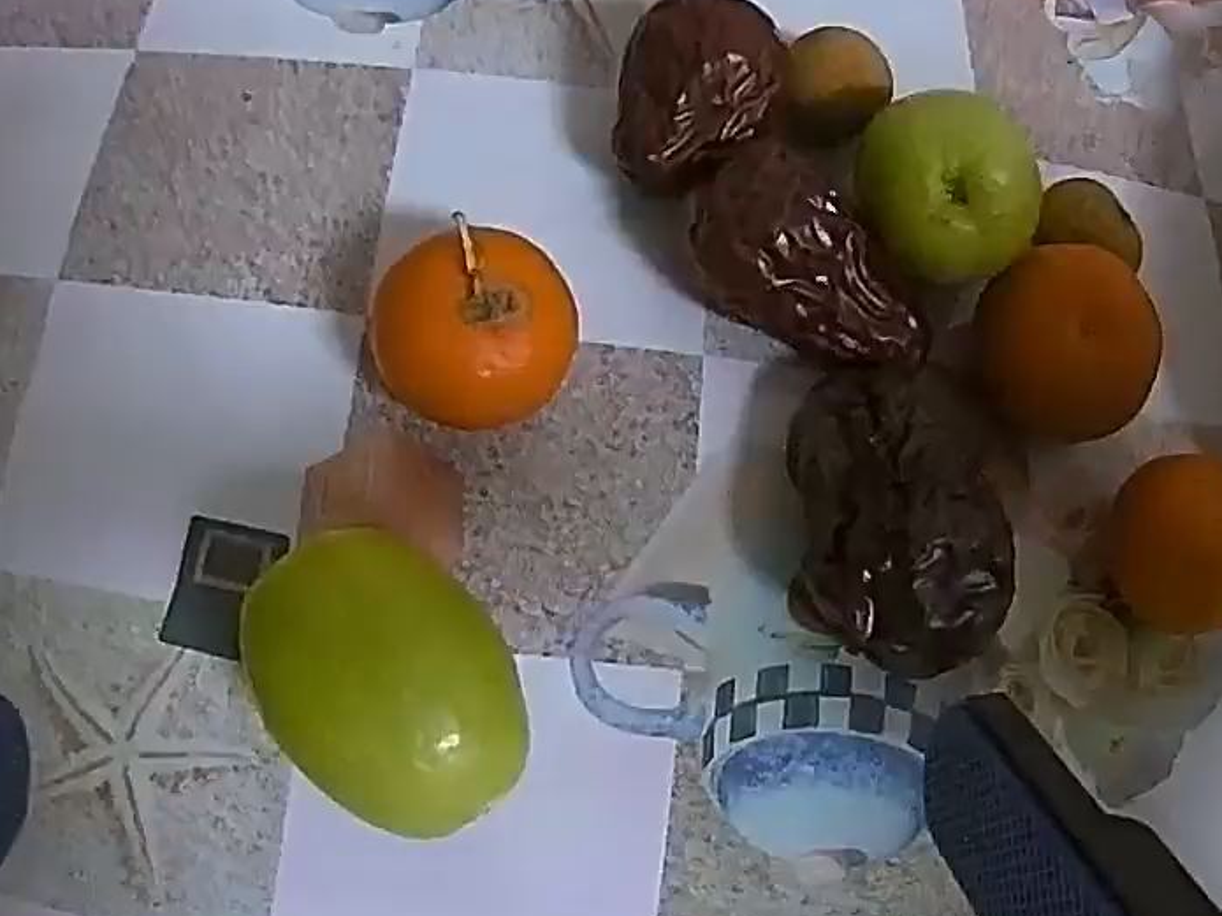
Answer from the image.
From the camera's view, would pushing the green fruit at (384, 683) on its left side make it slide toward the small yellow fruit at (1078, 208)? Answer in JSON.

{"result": "yes"}

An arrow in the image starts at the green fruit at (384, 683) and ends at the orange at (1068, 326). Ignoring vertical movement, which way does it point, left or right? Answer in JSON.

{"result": "right"}

